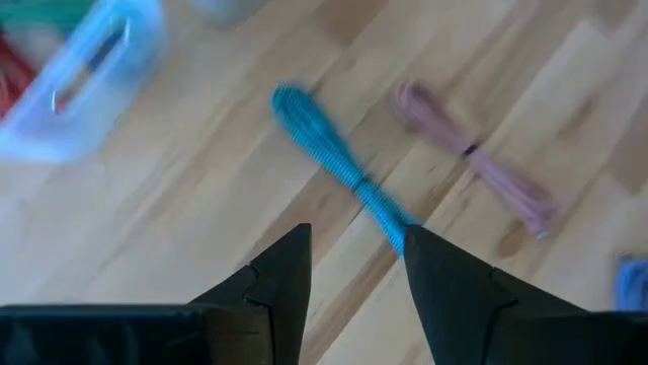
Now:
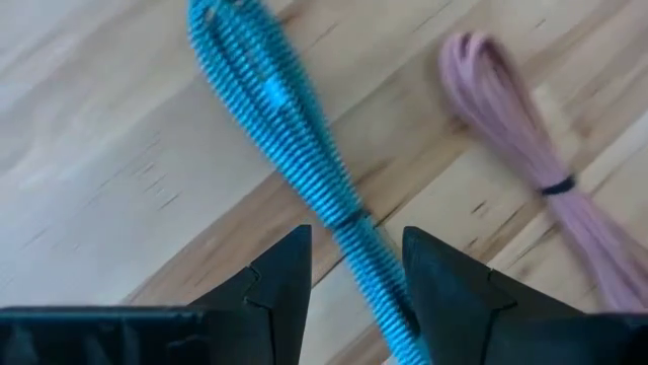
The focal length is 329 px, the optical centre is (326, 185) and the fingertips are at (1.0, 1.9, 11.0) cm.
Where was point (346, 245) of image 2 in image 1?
[363, 197]
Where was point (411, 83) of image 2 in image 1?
[381, 111]
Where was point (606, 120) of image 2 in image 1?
[494, 111]
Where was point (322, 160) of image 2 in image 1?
[344, 155]
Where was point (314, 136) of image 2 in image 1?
[336, 146]
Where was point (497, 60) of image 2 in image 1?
[420, 93]
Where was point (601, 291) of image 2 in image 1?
[512, 210]
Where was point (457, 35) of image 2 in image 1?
[400, 83]
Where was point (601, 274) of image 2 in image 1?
[510, 201]
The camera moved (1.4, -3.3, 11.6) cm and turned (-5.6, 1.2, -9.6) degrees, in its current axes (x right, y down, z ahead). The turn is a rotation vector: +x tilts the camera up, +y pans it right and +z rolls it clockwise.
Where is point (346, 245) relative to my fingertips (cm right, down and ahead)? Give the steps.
In image 1: (363, 197)
Lens distortion: small
Without the rotation = (363, 197) rotated by (5.6, -1.2, 9.6) degrees = (356, 170)
Parallax in y = 170 - 245 = -75 px
Pixels from centre = 170 - 185 = -15 px
Depth = (focal length · move down - pixels from centre · move ahead) / parallax = (329 · (-3.3) - (-15) · 11.6) / (-75) = (-1085.7 - (-174)) / (-75) = -911.7 / (-75) = 12.2 cm
Right of the camera = (x - centre x) · depth / focal length = (346 - 326) · 12.2 / 329 = 0.7 cm
Down from the camera = (y - centre y) · depth / focal length = (245 - 185) · 12.2 / 329 = 2.2 cm
Offset = (right, down, depth) - fingertips = (0.7, 2.2, 12.2) - (1.0, 1.9, 11.0) = (-0.3, 0.3, 1.2) cm
If I closed now, would that point be between the fingertips? maybe
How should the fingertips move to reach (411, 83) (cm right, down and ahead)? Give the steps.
In image 1: (381, 111)
Lens distortion: small
Without the rotation = (381, 111) rotated by (5.6, -1.2, 9.6) degrees = (390, 87)
Parallax in x = 390 - 411 = -21 px
Pixels from centre = 390 - 326 = 64 px
Depth = (focal length · move right - pixels from centre · move ahead) / parallax = (329 · 1.4 - 64 · 11.6) / (-21) = (460.6 - 742.4) / (-21) = -281.8 / (-21) = 13.4 cm
Right of the camera = (x - centre x) · depth / focal length = (411 - 326) · 13.4 / 329 = 3.5 cm
Down from the camera = (y - centre y) · depth / focal length = (83 - 185) · 13.4 / 329 = -4.2 cm
Offset = (right, down, depth) - fingertips = (3.5, -4.2, 13.4) - (1.0, 1.9, 11.0) = (2.5, -6.1, 2.4) cm
If I closed now, would that point be between the fingertips? no
